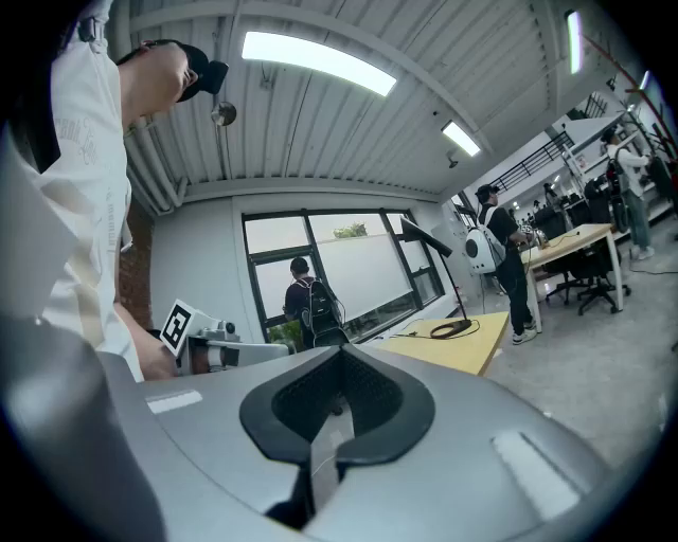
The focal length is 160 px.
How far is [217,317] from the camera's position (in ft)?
4.61

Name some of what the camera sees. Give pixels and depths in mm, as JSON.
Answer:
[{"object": "lamp", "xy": [428, 239], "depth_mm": 745}]

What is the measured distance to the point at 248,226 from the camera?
2096mm

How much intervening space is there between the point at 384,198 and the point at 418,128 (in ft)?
4.67

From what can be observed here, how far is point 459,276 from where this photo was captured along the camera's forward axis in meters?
2.86

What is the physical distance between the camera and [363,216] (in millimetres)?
3066

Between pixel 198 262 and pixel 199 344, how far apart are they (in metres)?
1.94

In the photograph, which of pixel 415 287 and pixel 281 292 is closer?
pixel 281 292

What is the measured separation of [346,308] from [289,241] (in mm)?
1299

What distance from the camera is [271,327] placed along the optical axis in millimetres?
1844

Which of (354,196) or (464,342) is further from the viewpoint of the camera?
(354,196)

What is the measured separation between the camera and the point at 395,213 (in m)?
3.55

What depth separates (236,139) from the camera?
1268 millimetres

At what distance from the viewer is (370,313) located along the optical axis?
96.74 inches

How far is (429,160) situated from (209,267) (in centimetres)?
388.5

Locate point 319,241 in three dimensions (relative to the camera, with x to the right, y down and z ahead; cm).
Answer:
(-33.0, -41.3, 247.8)

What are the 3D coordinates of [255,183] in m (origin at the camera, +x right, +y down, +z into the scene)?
(-1.134, -1.135, 1.855)

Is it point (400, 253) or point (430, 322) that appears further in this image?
point (400, 253)
